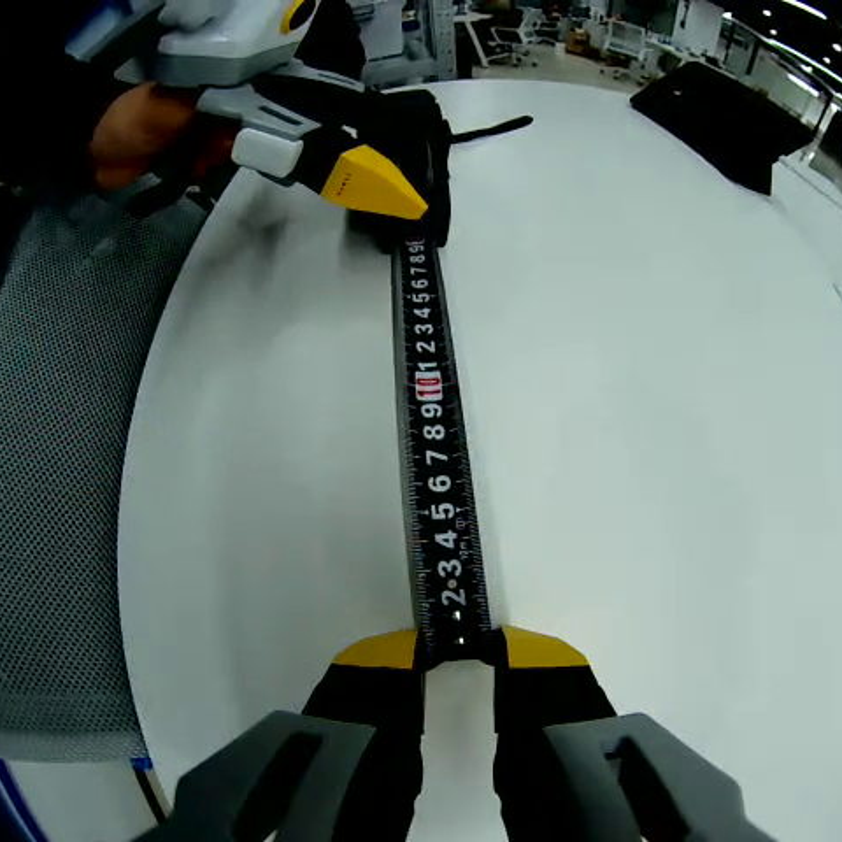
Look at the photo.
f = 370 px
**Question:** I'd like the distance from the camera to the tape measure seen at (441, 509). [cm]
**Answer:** 12.0 centimeters.

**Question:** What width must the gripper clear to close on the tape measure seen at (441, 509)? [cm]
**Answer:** 2.3 centimeters.

